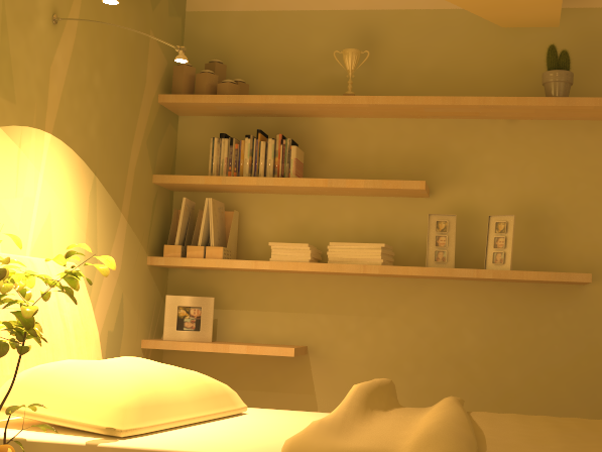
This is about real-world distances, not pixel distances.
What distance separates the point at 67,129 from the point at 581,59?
2461 millimetres

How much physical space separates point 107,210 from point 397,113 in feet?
4.84

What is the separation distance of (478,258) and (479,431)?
183 centimetres

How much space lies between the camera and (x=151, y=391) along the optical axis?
264 cm

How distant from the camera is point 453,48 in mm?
4461

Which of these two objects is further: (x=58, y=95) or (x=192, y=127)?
(x=192, y=127)

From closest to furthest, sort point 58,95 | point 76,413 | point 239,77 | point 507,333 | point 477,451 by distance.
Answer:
point 477,451 < point 76,413 < point 58,95 < point 507,333 < point 239,77

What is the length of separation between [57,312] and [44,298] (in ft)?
2.63

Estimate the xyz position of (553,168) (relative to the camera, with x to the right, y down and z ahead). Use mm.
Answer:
(1227, -278, 4300)

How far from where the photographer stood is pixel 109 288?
395 centimetres

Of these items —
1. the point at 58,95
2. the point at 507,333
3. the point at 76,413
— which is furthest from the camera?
the point at 507,333

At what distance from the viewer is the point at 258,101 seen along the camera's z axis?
4.33 metres

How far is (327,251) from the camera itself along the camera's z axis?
4.26 meters

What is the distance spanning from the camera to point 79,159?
3630 millimetres

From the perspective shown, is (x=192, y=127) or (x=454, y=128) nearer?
(x=454, y=128)

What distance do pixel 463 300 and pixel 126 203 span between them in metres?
1.66

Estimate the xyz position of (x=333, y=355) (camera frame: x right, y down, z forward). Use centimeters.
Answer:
(16, 64, 443)

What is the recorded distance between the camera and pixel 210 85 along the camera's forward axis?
4444 millimetres

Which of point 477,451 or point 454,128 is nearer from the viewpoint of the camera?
point 477,451

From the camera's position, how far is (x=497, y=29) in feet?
14.5

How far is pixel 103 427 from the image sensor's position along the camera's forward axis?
95.7 inches

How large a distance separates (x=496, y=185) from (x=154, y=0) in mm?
1887

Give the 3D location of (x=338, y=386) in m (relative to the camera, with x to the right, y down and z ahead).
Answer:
(0.19, 0.79, 4.41)
